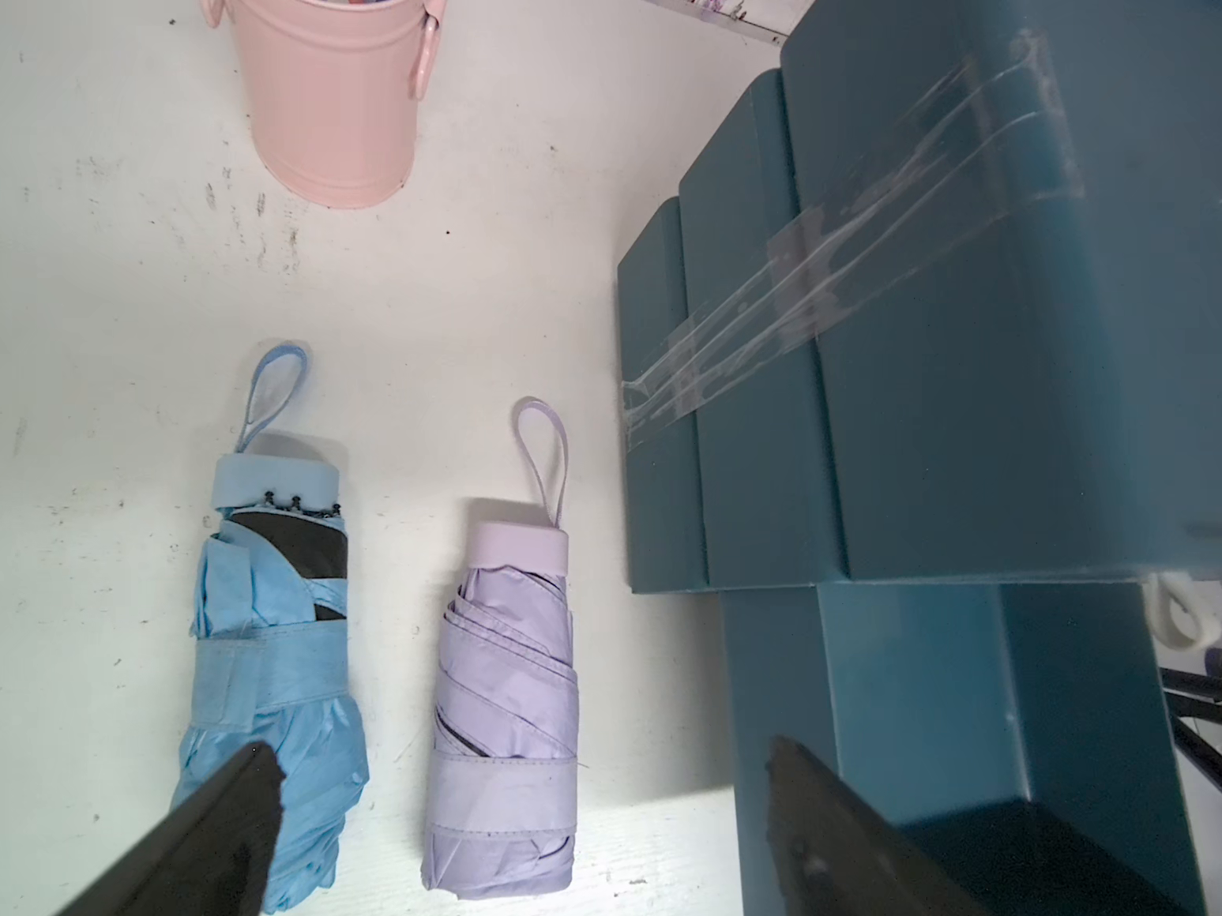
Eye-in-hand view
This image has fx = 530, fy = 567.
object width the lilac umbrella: 6.8 cm
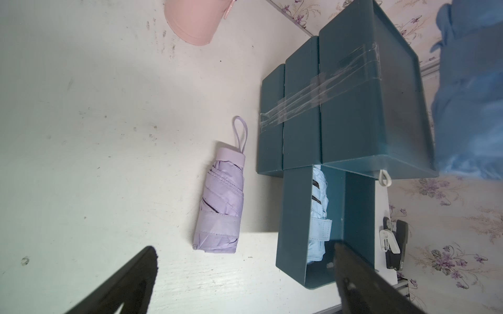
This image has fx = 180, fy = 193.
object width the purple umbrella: 6.6 cm
